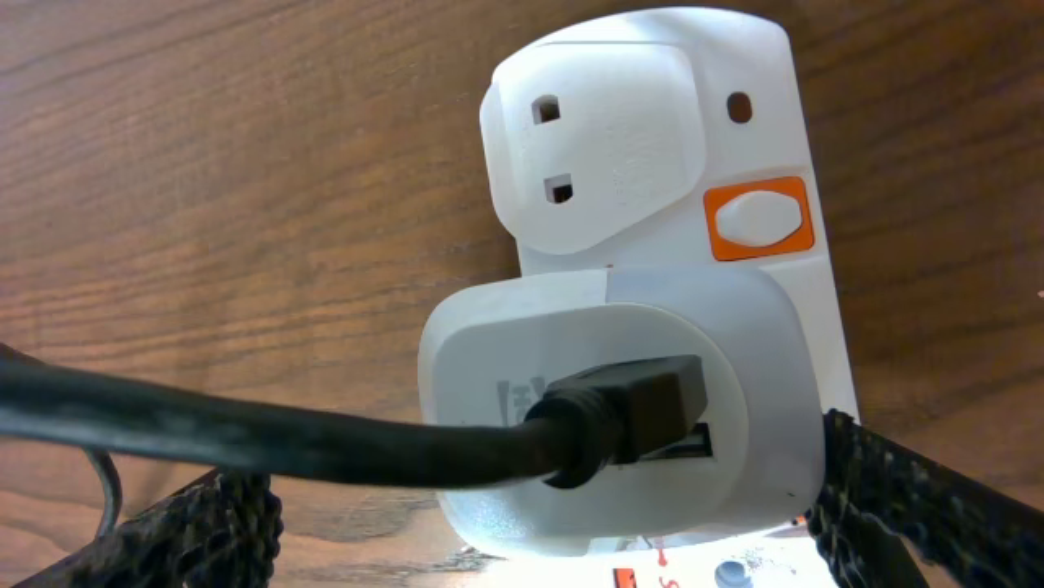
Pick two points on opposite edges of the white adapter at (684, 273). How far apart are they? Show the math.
Actual size ≈ 8.2 cm
Opposite edges: (430, 320), (826, 248)
Size in the image = √((826 − 430)² + (320 − 248)²) = 402 px
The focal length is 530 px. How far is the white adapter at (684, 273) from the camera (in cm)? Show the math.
Depth = focal length × actual size ÷ size in the image = 530 × 8.2 ÷ 402 = 10.8 cm
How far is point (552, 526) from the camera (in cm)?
8.7
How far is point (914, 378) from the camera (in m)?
0.120
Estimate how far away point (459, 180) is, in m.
0.157
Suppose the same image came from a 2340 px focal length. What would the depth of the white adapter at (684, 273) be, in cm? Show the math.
Depth = focal length × actual size ÷ size in the image = 2340 × 8.2 ÷ 402 = 47.7 cm
